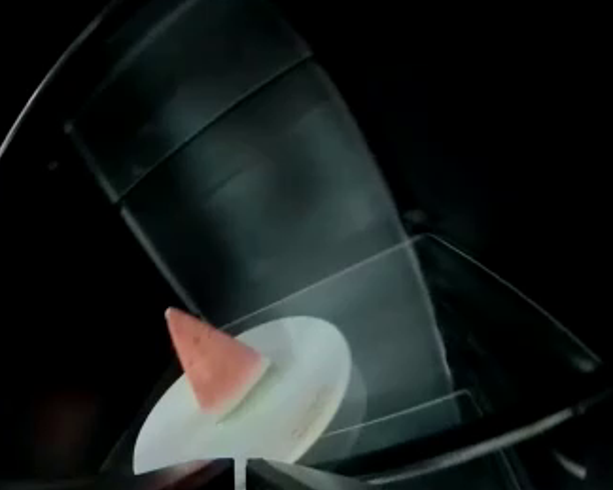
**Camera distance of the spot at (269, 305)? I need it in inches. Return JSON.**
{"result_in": 14.2}

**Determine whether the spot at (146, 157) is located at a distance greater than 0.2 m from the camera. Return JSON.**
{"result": true}

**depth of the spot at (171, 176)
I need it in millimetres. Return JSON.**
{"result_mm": 333}

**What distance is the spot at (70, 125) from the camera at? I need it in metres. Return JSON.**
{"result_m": 0.313}

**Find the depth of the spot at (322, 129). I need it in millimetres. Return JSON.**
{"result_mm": 320}

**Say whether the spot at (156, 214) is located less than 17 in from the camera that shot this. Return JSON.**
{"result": true}

